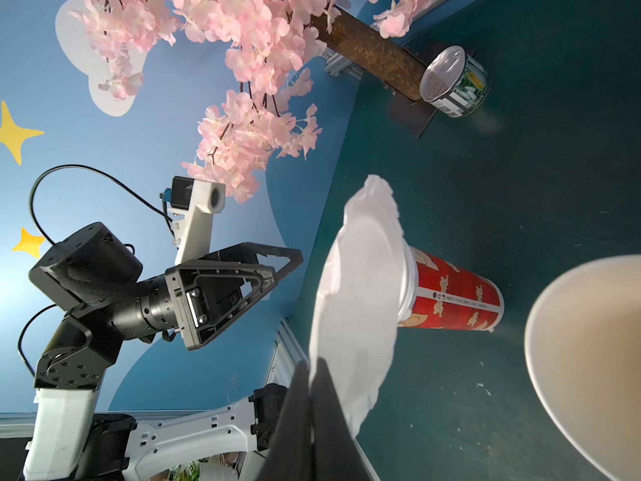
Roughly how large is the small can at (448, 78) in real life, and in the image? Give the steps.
Actual size ~ 9.4 cm
Opposite edges: (431, 63), (479, 105)
Size in the image = sqrt((479 - 431)**2 + (105 - 63)**2) = 64 px
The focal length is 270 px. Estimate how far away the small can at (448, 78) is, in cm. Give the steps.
Distance = focal length * actual size / size in the image = 270 * 9.4 / 64 = 39.7 cm
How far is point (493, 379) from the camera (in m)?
0.299
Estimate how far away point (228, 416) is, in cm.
45.7
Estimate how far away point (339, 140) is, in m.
0.779
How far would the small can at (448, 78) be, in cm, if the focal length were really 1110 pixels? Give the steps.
Distance = focal length * actual size / size in the image = 1110 * 9.4 / 64 = 163.0 cm
